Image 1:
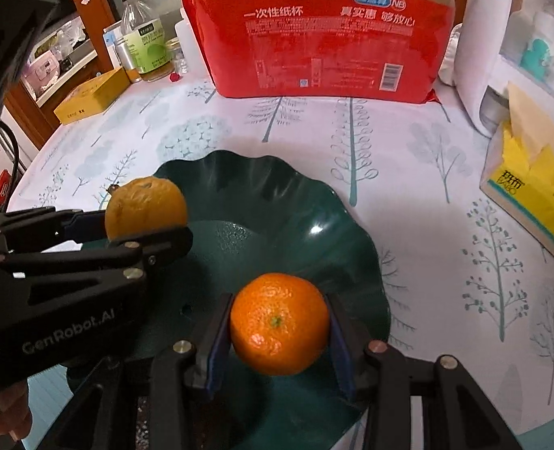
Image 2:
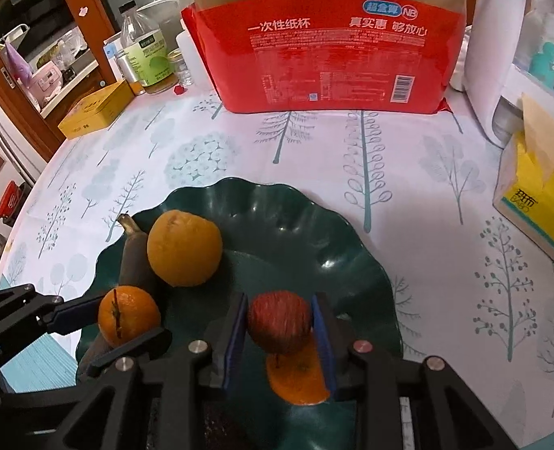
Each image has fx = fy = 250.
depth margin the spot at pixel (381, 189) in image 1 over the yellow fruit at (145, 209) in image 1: 7.2 cm.
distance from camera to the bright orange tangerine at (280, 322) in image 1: 8.8 cm.
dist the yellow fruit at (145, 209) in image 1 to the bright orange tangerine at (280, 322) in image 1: 9.1 cm.
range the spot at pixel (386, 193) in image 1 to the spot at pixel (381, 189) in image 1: 0.5 cm.
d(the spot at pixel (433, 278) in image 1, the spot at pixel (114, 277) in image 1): 18.8 cm.
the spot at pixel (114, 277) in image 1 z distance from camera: 6.7 cm.
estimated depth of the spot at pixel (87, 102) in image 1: 32.6 cm.
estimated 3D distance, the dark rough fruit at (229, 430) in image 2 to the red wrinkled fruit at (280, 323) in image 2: 7.0 cm.
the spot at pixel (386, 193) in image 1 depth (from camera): 19.1 cm.
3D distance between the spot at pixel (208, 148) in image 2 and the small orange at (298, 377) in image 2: 23.9 cm.
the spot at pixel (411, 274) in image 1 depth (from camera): 15.5 cm.
